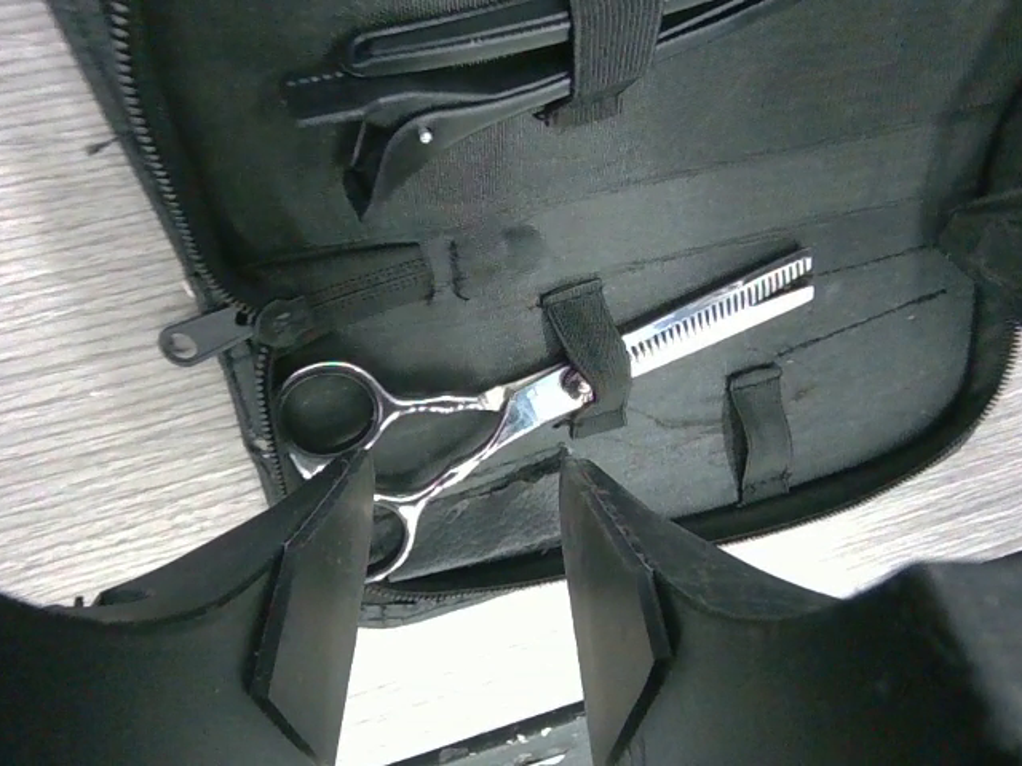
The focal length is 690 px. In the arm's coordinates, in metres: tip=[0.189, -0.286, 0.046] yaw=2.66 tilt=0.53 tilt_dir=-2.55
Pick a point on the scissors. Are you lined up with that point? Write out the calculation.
Scissors: pixel (534, 399)
Going straight down, the gripper lands at: (438, 427)
Gap right in the image ~ 0.023 m
Gap up in the image ~ 0.005 m
Image right, in the arm's axes = (cos(yaw), sin(yaw)) = (cos(2.66), sin(2.66)) = (-0.886, 0.463)
Image up, in the arm's axes = (-sin(yaw), cos(yaw)) = (-0.463, -0.886)
Move = gap right * image right + gap up * image up = 0.023 * (-0.886, 0.463) + 0.005 * (-0.463, -0.886) = (-0.023, 0.006) m
Goal = tip + move = (0.189, -0.286) + (-0.023, 0.006) = (0.166, -0.280) m
Distance to move = sqrt((-0.023)**2 + 0.006**2) = 0.024 m
Lined up (within 0.02 m)? 0.024 >= 0.02, so no
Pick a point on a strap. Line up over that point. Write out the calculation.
Strap: pixel (577, 311)
Going straight down, the gripper lands at: (438, 427)
Gap right in the image ~ 0.034 m
Gap up in the image ~ 0.027 m
Image right, in the arm's axes = (cos(yaw), sin(yaw)) = (cos(2.66), sin(2.66)) = (-0.886, 0.463)
Image up, in the arm's axes = (-sin(yaw), cos(yaw)) = (-0.463, -0.886)
Move = gap right * image right + gap up * image up = 0.034 * (-0.886, 0.463) + 0.027 * (-0.463, -0.886) = (-0.043, -0.008) m
Goal = tip + move = (0.189, -0.286) + (-0.043, -0.008) = (0.146, -0.294) m
Distance to move = sqrt((-0.043)**2 + (-0.008)**2) = 0.044 m
Already lined up (within 0.02 m)? 0.044 >= 0.02, so no
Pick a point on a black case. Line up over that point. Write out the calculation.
Black case: pixel (845, 115)
Going straight down, the gripper lands at: (438, 427)
Gap right in the image ~ 0.098 m
Gap up in the image ~ 0.071 m
Image right, in the arm's axes = (cos(yaw), sin(yaw)) = (cos(2.66), sin(2.66)) = (-0.886, 0.463)
Image up, in the arm's axes = (-sin(yaw), cos(yaw)) = (-0.463, -0.886)
Move = gap right * image right + gap up * image up = 0.098 * (-0.886, 0.463) + 0.071 * (-0.463, -0.886) = (-0.120, -0.018) m
Goal = tip + move = (0.189, -0.286) + (-0.120, -0.018) = (0.069, -0.304) m
Distance to move = sqrt((-0.120)**2 + (-0.018)**2) = 0.121 m
Already lined up (within 0.02 m)? 0.121 >= 0.02, so no
